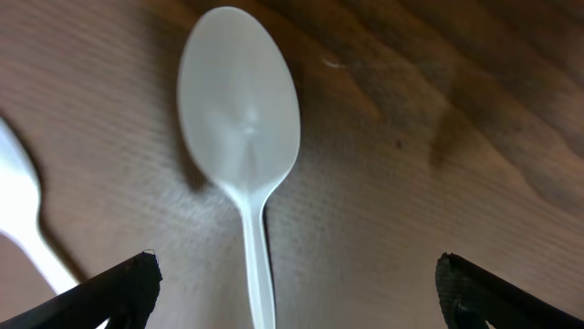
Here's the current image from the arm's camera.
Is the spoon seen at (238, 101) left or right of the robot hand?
Left.
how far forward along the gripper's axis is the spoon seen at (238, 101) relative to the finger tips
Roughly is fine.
Approximately 3 centimeters.
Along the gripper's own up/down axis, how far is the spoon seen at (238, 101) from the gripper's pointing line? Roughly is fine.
Up: 5 centimeters.
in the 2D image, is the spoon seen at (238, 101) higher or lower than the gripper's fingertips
Higher.
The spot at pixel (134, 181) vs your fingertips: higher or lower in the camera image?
Higher.
